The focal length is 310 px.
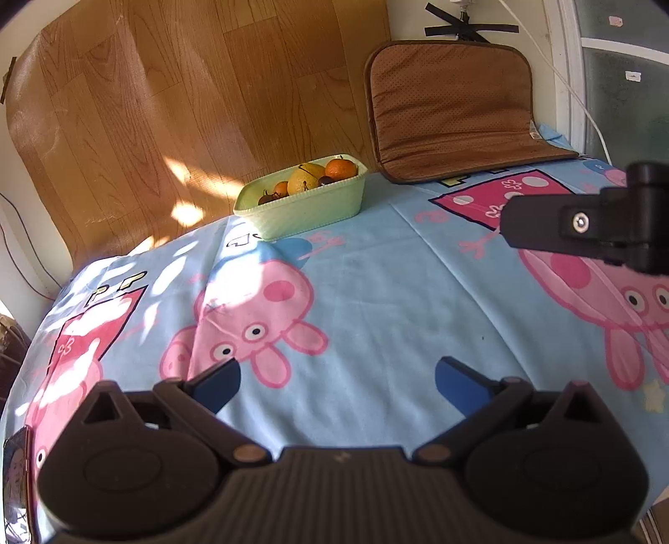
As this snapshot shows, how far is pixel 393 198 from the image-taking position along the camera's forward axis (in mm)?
408

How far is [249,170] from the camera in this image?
0.53 metres

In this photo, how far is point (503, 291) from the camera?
0.23 m

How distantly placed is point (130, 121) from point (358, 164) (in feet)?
1.39

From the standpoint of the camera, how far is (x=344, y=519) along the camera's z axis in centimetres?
4.1

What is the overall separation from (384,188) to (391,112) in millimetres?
169

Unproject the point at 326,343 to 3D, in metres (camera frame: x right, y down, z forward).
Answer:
(-0.012, 0.042, 0.232)

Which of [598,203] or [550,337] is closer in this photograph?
[598,203]

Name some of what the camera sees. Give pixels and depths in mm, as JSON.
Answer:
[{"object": "brown cushion", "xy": [456, 109], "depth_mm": 498}, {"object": "wood-pattern sheet", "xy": [188, 96], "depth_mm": 406}, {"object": "yellow pear", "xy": [304, 179], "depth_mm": 411}, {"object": "pale green basket", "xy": [312, 207], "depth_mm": 360}, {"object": "blue Peppa Pig tablecloth", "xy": [376, 293], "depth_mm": 263}]

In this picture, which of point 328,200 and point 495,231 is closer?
point 495,231

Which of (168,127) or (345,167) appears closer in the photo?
(345,167)

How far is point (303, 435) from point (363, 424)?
38 millimetres

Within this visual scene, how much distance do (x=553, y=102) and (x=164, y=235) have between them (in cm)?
91.4

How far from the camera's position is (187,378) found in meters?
0.23

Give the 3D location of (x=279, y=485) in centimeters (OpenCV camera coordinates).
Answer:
(-1.2, 3.8, 5.0)

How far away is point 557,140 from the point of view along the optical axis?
536 millimetres

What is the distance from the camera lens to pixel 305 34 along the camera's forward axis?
1.229 ft

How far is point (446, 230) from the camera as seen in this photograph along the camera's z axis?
0.31 m
